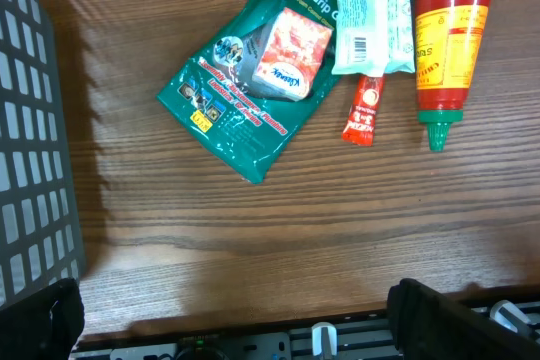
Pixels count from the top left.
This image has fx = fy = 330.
delta to the green package at pixel <246, 90> (gripper frame) (cm; count right and up and forward as positive): (0.7, 1.0, 26.2)
left or right the green lid at pixel <437, 119>: right
fingertips to the green lid at pixel <437, 119> along approach axis (cm): 24.7
